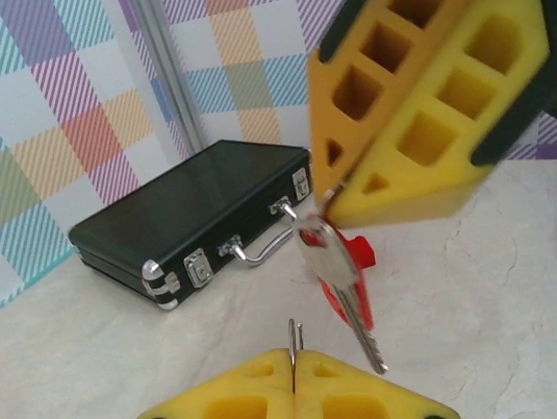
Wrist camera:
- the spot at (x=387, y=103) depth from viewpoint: 0.092 m
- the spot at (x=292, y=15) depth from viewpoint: 0.676 m
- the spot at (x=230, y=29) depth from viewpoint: 0.739 m
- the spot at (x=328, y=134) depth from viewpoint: 0.098 m
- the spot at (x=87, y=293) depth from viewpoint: 0.523 m
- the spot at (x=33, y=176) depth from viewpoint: 0.619 m
